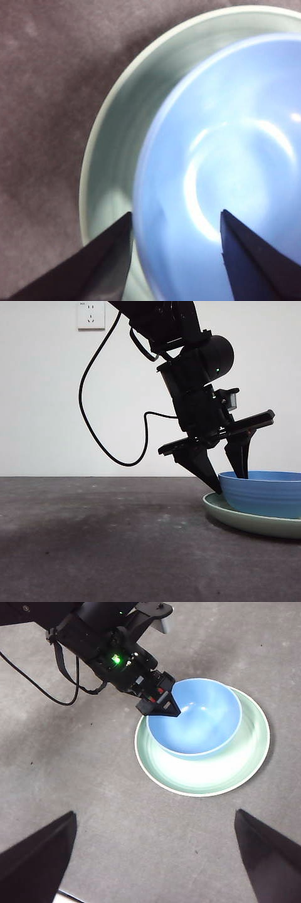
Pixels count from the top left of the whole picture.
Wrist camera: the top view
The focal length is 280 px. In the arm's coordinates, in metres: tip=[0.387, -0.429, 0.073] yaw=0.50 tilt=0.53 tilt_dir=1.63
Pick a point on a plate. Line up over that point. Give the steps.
Plate: pixel (114, 150)
Spot straight below the gripper: (171, 214)
Error right in the image ~ -0.028 m
Error up in the image ~ 0.032 m
Image right, in the arm's axes = (cos(yaw), sin(yaw)) = (cos(0.50), sin(0.50)) = (0.878, 0.479)
Image up, in the arm's axes = (-sin(yaw), cos(yaw)) = (-0.479, 0.878)
Move = error right * image right + error up * image up = -0.028 * (0.878, 0.479) + 0.032 * (-0.479, 0.878) = (-0.040, 0.015) m
New position = tip + move = (0.387, -0.429) + (-0.040, 0.015) = (0.347, -0.414) m
Distance to move = sqrt((-0.040)**2 + 0.015**2) = 0.043 m
Already lined up (within 0.02 m)? 0.043 >= 0.02, so no
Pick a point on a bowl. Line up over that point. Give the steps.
Bowl: pixel (254, 157)
Spot straight below the gripper: (171, 214)
Error right in the image ~ 0.052 m
Error up in the image ~ 0.031 m
Image right, in the arm's axes = (cos(yaw), sin(yaw)) = (cos(0.50), sin(0.50)) = (0.878, 0.479)
Image up, in the arm's axes = (-sin(yaw), cos(yaw)) = (-0.479, 0.878)
Move = error right * image right + error up * image up = 0.052 * (0.878, 0.479) + 0.031 * (-0.479, 0.878) = (0.031, 0.052) m
New position = tip + move = (0.387, -0.429) + (0.031, 0.052) = (0.418, -0.377) m
Distance to move = sqrt(0.031**2 + 0.052**2) = 0.061 m
Already lined up (within 0.02 m)? 0.061 >= 0.02, so no
